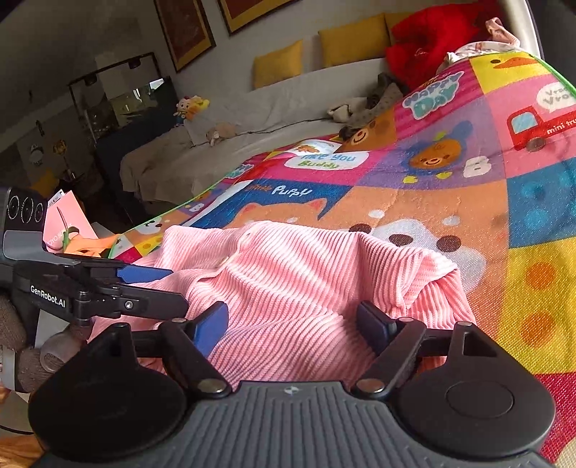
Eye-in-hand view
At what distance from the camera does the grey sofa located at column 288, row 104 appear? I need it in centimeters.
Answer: 135.6 cm
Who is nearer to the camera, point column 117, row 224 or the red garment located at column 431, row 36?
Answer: The red garment located at column 431, row 36
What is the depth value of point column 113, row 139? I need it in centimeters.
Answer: 185.9 cm
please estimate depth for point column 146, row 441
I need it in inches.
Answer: 1.3 in
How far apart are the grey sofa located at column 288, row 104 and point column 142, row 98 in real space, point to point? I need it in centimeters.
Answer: 185.7 cm
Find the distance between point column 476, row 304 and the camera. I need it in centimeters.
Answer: 13.4 cm
